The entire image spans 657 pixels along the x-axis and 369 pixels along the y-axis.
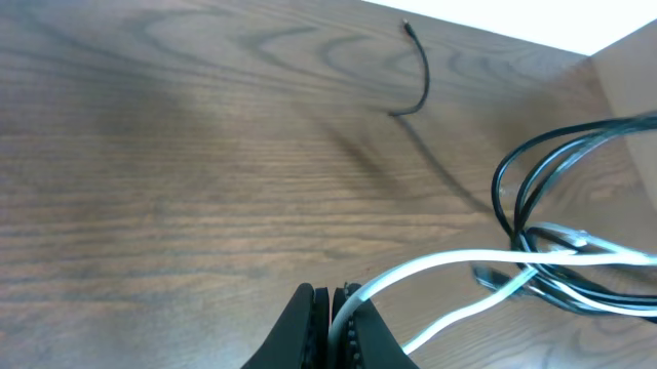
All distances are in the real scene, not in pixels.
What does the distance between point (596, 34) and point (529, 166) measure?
0.44 m

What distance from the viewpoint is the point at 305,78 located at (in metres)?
0.39

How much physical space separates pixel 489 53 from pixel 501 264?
0.39m

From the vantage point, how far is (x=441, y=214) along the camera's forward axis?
435 millimetres

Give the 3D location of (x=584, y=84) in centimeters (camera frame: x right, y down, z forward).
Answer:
(59.9, -23.7, 77.8)

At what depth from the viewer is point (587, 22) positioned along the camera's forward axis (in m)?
0.68

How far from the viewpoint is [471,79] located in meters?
0.56

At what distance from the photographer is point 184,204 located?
0.955 ft

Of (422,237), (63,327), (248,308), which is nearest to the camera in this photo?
(63,327)

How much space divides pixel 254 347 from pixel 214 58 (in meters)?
0.28

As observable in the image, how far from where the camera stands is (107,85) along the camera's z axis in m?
0.29

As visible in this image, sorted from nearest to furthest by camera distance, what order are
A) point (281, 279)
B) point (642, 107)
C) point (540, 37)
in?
1. point (281, 279)
2. point (540, 37)
3. point (642, 107)

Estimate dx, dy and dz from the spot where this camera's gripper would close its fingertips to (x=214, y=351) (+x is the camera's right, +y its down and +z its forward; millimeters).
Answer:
(-94, 102, 175)

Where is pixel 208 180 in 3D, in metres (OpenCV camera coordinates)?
(-0.112, -0.004, 0.307)

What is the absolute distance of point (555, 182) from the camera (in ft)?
1.94

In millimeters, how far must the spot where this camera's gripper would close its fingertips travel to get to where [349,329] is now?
22

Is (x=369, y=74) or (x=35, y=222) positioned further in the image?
(x=369, y=74)

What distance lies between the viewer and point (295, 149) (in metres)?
0.36

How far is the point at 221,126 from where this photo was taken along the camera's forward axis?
0.33m

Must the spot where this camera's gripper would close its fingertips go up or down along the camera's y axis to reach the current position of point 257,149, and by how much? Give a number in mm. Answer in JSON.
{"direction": "up", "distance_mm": 70}

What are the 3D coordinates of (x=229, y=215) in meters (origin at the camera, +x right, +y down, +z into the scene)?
(-0.093, 0.028, 0.306)

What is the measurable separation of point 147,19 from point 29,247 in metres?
0.23

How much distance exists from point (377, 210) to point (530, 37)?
0.58m

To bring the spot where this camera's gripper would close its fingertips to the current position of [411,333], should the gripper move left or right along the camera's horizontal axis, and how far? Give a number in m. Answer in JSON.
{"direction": "right", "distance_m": 0.089}

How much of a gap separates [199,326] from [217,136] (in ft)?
0.56

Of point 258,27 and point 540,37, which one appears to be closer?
point 258,27

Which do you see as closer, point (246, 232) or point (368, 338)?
point (368, 338)
